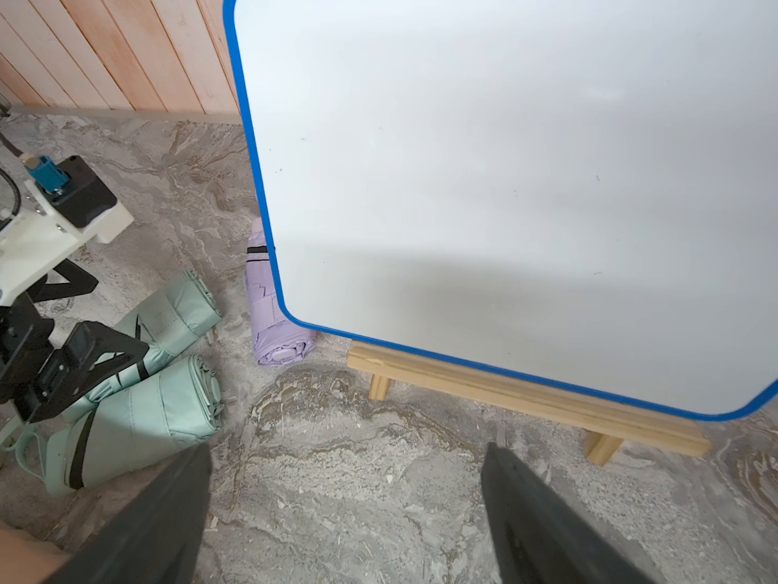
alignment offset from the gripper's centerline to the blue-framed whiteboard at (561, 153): 96 millimeters right; 60 millimeters up.
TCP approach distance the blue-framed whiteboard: 103 millimeters.
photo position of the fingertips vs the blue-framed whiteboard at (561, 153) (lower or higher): Lower.
